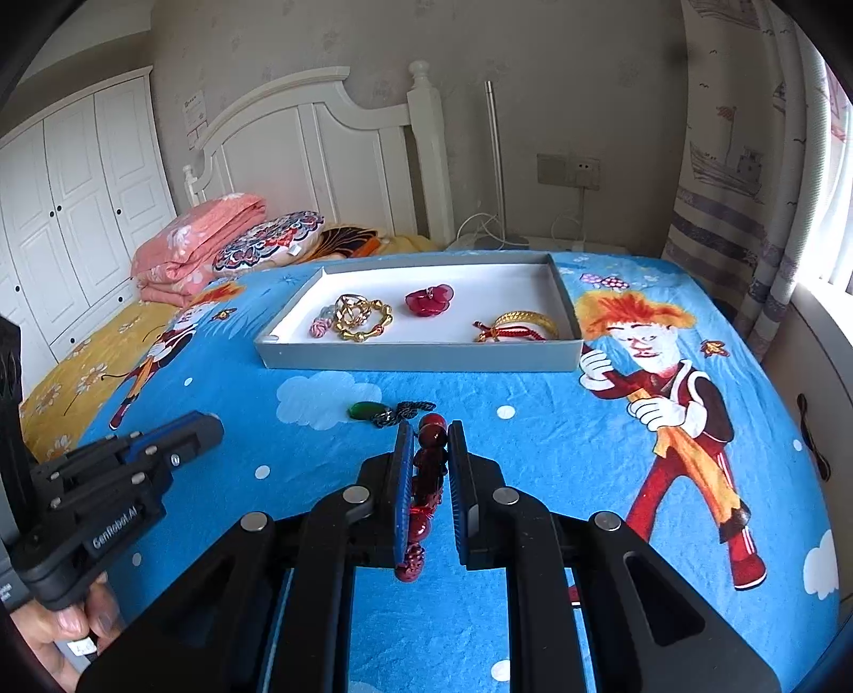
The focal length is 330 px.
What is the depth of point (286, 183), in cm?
107.2
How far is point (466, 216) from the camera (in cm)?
93.8
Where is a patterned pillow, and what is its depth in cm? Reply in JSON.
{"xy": [271, 244], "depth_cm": 76.5}
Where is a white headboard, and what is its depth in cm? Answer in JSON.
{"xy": [294, 143], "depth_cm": 94.6}
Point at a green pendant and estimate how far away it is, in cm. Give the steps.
Pixel: (362, 410)
Opposite edges: (347, 411), (391, 411)
Span in the image = 391 - 347 = 44 px
Physical span ~ 3.4 cm
Depth = focal length * physical span / span in the image = 330 * 3.4 / 44 = 25.5 cm
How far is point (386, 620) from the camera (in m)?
0.125
